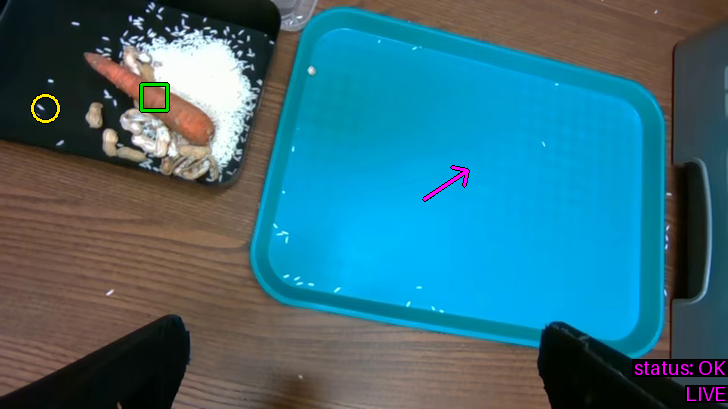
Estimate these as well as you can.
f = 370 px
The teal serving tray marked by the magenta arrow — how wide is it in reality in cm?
41.6 cm.
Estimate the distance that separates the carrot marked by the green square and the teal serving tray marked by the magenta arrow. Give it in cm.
30.1 cm.
